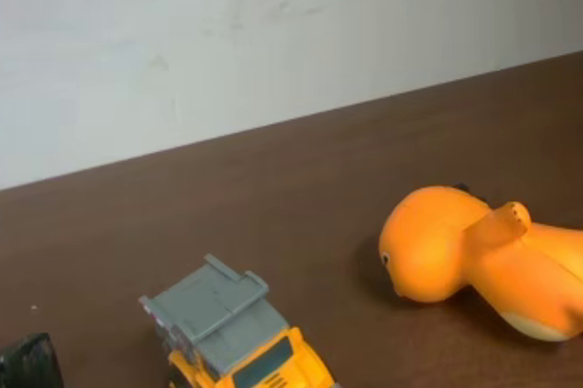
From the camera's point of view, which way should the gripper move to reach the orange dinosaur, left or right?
Right
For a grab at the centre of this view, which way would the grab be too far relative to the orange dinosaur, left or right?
Left
